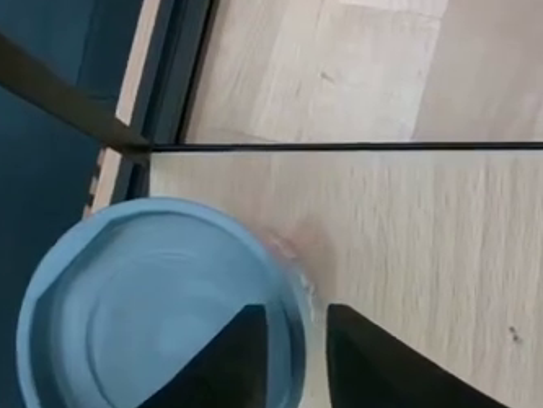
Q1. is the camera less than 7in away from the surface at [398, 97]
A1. no

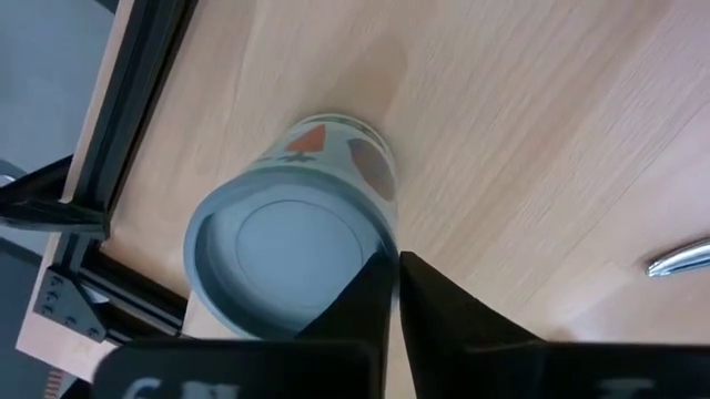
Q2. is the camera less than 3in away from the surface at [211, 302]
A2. no

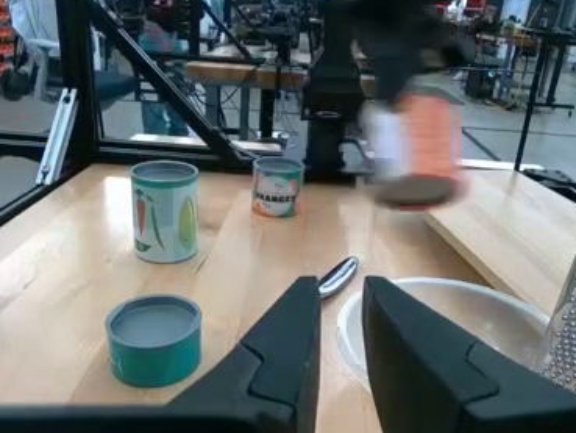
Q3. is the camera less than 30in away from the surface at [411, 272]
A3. yes

